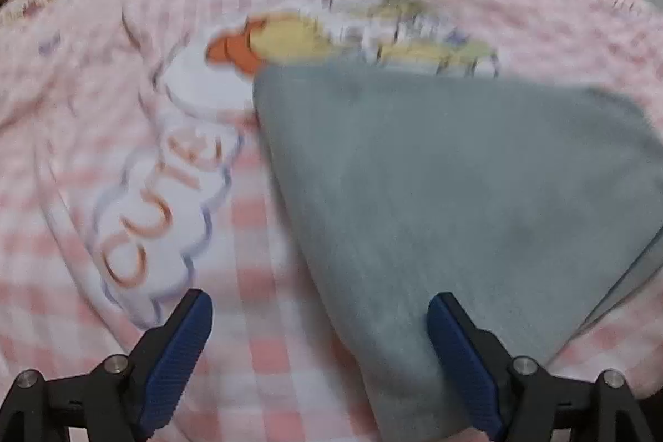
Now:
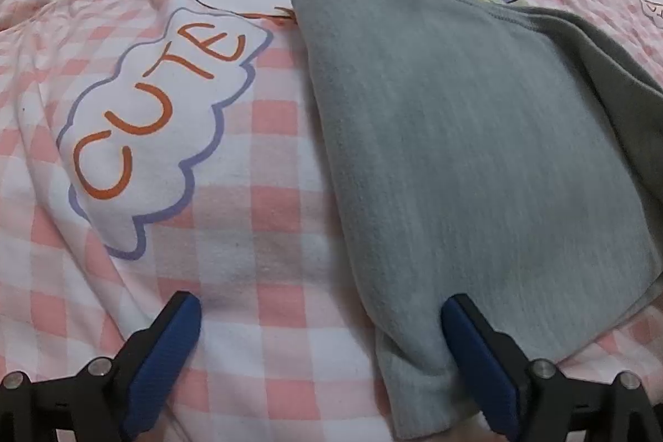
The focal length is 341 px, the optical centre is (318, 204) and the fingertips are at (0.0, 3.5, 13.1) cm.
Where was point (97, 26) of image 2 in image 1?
[100, 135]
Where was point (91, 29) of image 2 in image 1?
[95, 138]
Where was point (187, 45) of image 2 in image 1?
[176, 155]
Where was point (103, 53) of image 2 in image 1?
[109, 163]
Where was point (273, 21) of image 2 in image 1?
[243, 123]
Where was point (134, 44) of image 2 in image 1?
[134, 153]
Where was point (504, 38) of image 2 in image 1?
[442, 97]
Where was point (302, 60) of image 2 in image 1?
[267, 156]
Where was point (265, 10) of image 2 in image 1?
[237, 104]
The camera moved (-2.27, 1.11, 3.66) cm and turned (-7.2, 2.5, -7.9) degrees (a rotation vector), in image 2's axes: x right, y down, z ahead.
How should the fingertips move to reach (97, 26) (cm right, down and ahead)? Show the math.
Same point in image 1: (100, 135)
Lens distortion: too large to triangulate
Depth ~ 16.0 cm
Right of the camera ~ -14.0 cm
Down from the camera ~ -11.2 cm
From the fingertips = (right, down, depth) - fingertips = (-14.0, -11.2, 16.0) - (0.0, 3.5, 13.1) = (-14.0, -14.7, 2.9) cm
Between the fingers? no
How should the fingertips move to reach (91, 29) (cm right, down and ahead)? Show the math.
Same point in image 1: (95, 138)
Lens distortion: too large to triangulate
Depth ~ 15.7 cm
Right of the camera ~ -14.2 cm
Down from the camera ~ -10.9 cm
From the fingertips = (right, down, depth) - fingertips = (-14.2, -10.9, 15.7) - (0.0, 3.5, 13.1) = (-14.2, -14.4, 2.6) cm
Between the fingers? no
